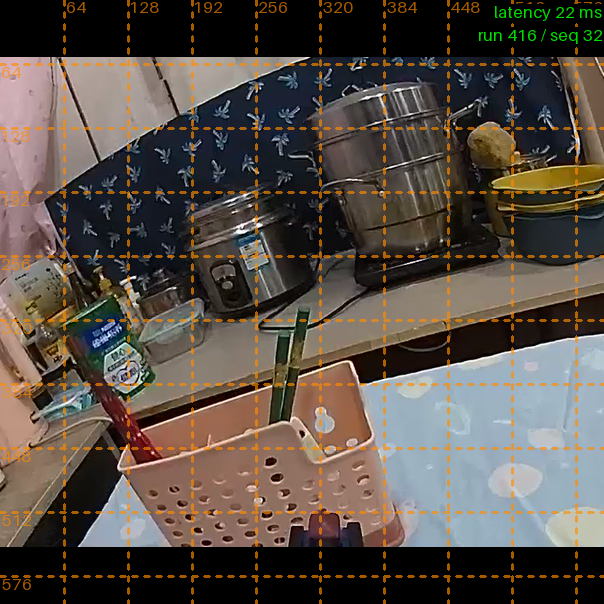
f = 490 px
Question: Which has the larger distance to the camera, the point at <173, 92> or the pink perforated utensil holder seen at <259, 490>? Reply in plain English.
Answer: The point at <173, 92> is deeper.

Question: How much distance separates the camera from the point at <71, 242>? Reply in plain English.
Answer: The depth is 1.39 m.

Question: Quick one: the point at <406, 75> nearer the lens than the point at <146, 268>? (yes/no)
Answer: yes

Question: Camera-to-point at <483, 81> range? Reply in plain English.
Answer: The depth is 1.07 m.

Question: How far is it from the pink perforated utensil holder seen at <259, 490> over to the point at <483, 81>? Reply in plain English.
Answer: The distance is about 1.13 m.

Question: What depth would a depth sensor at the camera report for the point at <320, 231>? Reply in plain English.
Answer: 1.31 m or so.

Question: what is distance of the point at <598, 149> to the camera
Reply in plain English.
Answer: The depth is 0.97 m.

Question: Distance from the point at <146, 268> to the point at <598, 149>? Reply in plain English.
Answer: Somewhere around 1.25 m.

